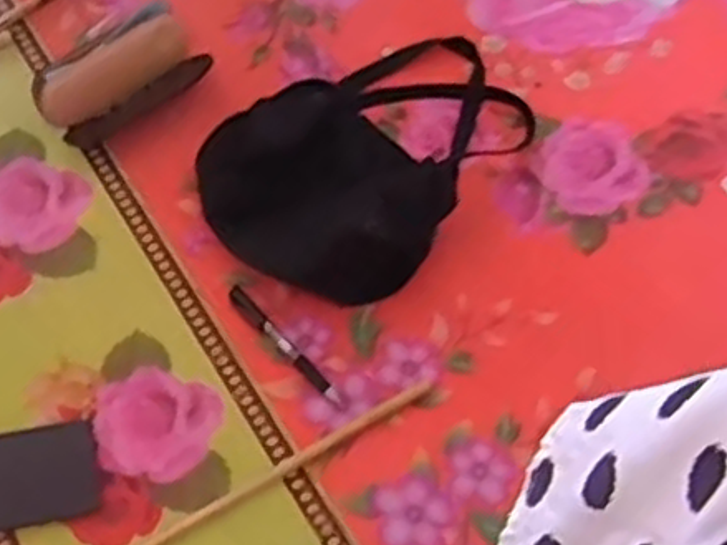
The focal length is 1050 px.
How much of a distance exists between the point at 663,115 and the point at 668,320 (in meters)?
0.22

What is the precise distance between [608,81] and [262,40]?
345mm

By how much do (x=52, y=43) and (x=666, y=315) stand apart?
0.64 meters

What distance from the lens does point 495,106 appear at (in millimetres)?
1025

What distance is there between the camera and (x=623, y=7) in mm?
1117

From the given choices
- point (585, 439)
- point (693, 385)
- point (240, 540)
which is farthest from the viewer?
point (240, 540)

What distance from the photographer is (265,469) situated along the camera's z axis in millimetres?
853

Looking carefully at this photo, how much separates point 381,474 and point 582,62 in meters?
0.47

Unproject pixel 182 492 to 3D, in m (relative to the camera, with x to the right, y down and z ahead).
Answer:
(-0.148, 0.181, 0.846)

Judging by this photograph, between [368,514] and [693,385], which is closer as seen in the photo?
[693,385]

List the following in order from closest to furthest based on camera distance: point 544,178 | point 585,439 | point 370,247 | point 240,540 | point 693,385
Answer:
point 693,385
point 585,439
point 240,540
point 370,247
point 544,178

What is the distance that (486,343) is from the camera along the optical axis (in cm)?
92.7

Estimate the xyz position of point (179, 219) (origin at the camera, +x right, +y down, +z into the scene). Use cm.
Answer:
(-16.8, -4.8, 95.0)

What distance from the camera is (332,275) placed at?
92.0 centimetres

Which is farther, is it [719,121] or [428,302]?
[719,121]

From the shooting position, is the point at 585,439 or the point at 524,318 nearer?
the point at 585,439

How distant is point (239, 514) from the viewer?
838mm

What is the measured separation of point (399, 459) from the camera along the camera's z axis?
33.99 inches

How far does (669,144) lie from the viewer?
1.04 metres

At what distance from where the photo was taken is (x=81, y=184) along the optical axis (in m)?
0.95

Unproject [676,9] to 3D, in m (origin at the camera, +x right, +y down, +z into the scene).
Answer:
(0.322, -0.271, 1.112)

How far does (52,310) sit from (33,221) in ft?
0.29

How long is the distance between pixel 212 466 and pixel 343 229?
9.15 inches
